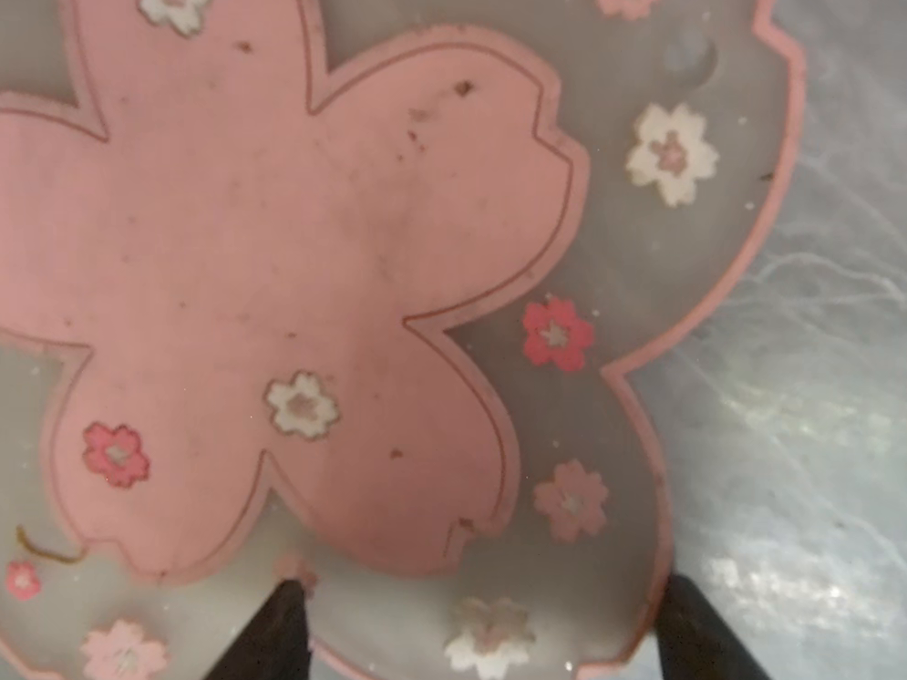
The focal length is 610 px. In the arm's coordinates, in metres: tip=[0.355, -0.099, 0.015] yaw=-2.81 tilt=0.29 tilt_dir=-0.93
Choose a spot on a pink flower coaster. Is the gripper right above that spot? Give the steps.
Pink flower coaster: at (237, 259)
Going straight down, the gripper lands at: (481, 596)
Gap right in the picture ≈ -0.036 m
Gap up in the picture ≈ 0.052 m
Picture right, in the arm's axes = (cos(yaw), sin(yaw)) = (cos(-2.81), sin(-2.81)) = (-0.946, -0.326)
Picture up, in the arm's axes = (-sin(yaw), cos(yaw)) = (0.326, -0.946)
Move = gap right × picture right + gap up × picture up = -0.036 × (-0.946, -0.326) + 0.052 × (0.326, -0.946) = (0.051, -0.037) m
New position = tip + move = (0.355, -0.099) + (0.051, -0.037) = (0.406, -0.136) m
Length of the move = √(0.051² + (-0.037)²) = 0.063 m
Lined up (within 0.02 m)? 0.063 ≥ 0.02, so no
